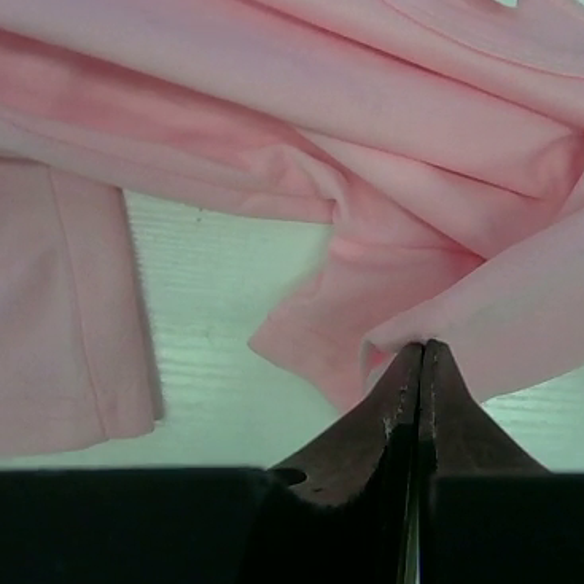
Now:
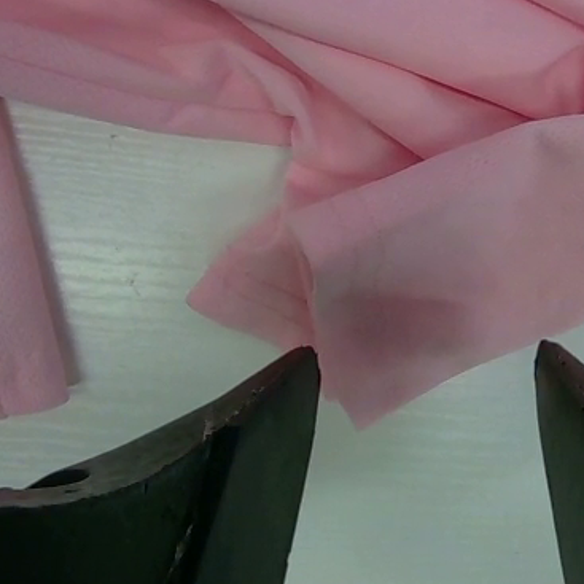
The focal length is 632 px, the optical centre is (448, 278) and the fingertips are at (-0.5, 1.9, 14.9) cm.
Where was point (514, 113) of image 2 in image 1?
[514, 193]
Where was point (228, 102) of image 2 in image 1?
[285, 190]
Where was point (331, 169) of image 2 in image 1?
[364, 240]
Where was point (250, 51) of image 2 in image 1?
[302, 152]
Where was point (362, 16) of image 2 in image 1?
[386, 123]
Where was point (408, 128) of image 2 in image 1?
[426, 206]
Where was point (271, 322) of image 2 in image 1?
[315, 363]
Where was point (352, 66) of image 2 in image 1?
[381, 160]
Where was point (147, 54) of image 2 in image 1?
[228, 157]
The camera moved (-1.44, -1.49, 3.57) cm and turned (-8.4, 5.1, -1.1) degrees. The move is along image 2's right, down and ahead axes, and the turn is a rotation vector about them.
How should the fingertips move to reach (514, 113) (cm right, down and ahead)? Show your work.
In image 1: (514, 193)
Lens distortion: small
With the camera's turn undone = (514, 193) rotated by (8.4, -5.1, 1.1) degrees = (461, 98)
Parallax in x = 461 - 514 = -53 px
Pixels from centre = 461 - 448 = 13 px
Depth = (focal length × move right - pixels from centre × move ahead) / parallax = (632 × (-1.44) - 13 × 3.57) / (-53) = (-910.08 - 46.41) / (-53) = -956.49 / (-53) = 18.0 cm
Right of the camera = (x - centre x) × depth / focal length = (514 - 448) × 18.0 / 632 = 1.9 cm
Down from the camera = (y - centre y) × depth / focal length = (113 - 278) × 18.0 / 632 = -4.7 cm
Offset = (right, down, depth) - fingertips = (1.9, -4.7, 18.0) - (-0.5, 1.9, 14.9) = (2.4, -6.6, 3.1) cm
Between the fingers? no
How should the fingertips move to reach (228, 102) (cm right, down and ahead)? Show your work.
In image 1: (285, 190)
Lens distortion: small
With the camera's turn undone = (285, 190) rotated by (8.4, -5.1, 1.1) degrees = (220, 85)
Parallax in y = 85 - 102 = -17 px
Pixels from centre = 85 - 278 = -193 px
Depth = (focal length × move down - pixels from centre × move ahead) / parallax = (632 × (-1.49) - (-193) × 3.57) / (-17) = (-941.68 - (-689.01)) / (-17) = -252.67 / (-17) = 14.9 cm
Right of the camera = (x - centre x) × depth / focal length = (228 - 448) × 14.9 / 632 = -5.2 cm
Down from the camera = (y - centre y) × depth / focal length = (102 - 278) × 14.9 / 632 = -4.1 cm
Offset = (right, down, depth) - fingertips = (-5.2, -4.1, 14.9) - (-0.5, 1.9, 14.9) = (-4.7, -6.0, 0.0) cm
Between the fingers? no
